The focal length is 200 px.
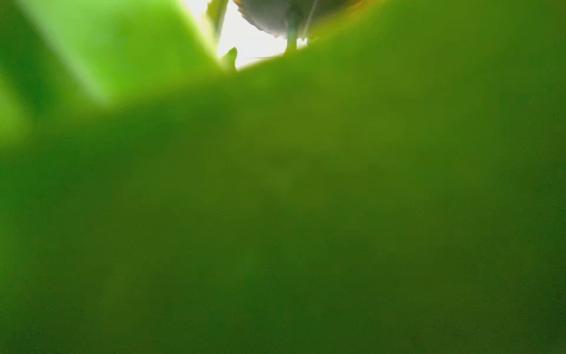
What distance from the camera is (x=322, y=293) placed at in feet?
0.198

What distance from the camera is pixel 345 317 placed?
0.059m

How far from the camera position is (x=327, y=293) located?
6.0 cm

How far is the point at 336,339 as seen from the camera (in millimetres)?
58

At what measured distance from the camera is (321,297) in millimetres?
60

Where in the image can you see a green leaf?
[276,199]
